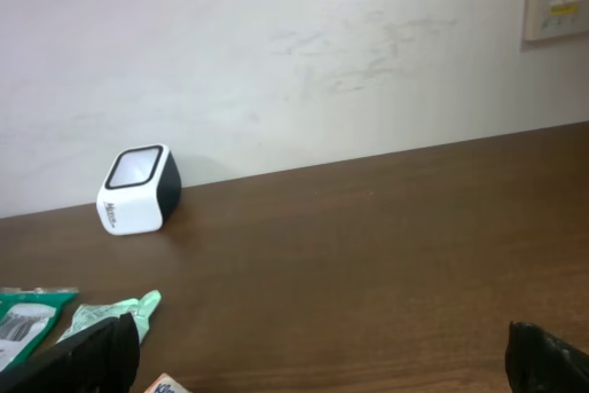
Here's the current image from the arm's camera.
**How far does the packet at (x=4, y=319) lie from the point of view of this shot in millimeters?**
371mm.

**Identify whether the packet at (x=4, y=319) is left or right of the gripper in the image.**
Left.

